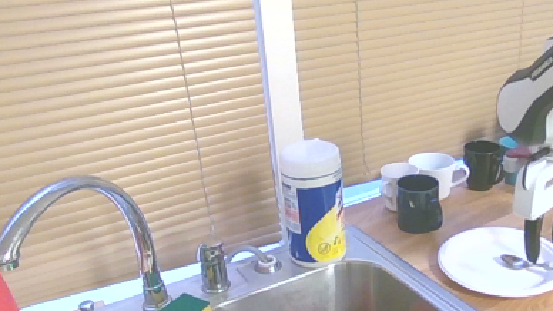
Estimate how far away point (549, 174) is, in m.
0.820
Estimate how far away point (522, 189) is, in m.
0.813
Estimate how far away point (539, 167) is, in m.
0.810
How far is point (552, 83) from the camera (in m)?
0.639
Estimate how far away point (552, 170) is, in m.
0.823
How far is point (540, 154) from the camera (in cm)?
81.6
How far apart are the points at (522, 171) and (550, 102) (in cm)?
16.8
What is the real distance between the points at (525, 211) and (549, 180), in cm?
6.3
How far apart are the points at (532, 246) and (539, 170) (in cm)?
14.2
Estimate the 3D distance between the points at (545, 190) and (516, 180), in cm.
4.6
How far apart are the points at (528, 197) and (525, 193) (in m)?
0.007
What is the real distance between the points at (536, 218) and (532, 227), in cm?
2.2
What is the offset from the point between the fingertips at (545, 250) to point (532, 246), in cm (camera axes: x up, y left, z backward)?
1.2, 3.7, 4.5
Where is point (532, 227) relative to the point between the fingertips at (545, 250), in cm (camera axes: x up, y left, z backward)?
4.3, 4.2, 6.2
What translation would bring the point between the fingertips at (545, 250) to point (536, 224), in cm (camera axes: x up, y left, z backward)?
4.8, 3.9, 7.1
